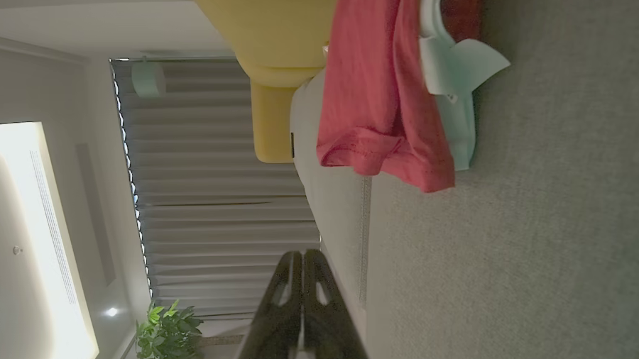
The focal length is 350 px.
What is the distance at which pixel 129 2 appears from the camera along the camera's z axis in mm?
1691

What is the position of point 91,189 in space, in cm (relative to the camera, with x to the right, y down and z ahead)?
(-233.7, 9.5, 346.0)

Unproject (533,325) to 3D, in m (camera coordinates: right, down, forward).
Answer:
(0.095, 0.065, 0.151)

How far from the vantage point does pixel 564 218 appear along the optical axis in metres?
0.142

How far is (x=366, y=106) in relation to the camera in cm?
22.4

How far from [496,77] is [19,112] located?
11.289 feet

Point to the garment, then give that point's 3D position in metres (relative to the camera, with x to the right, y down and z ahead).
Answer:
(384, 91), at (0.035, -0.047, 0.201)

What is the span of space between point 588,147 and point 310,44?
927 mm

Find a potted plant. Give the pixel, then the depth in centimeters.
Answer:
(167, 339), 321.7 centimeters

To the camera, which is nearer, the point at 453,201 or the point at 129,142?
the point at 453,201

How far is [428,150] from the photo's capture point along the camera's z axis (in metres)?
0.191

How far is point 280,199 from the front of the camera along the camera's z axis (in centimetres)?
398.0

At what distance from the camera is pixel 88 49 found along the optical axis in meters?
2.928

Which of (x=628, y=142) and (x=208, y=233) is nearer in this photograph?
(x=628, y=142)

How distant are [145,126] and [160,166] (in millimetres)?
428

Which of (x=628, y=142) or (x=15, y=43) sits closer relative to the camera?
(x=628, y=142)

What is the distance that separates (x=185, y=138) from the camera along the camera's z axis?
3739mm

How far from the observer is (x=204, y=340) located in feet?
11.248

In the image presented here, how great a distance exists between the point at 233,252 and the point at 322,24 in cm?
365.2
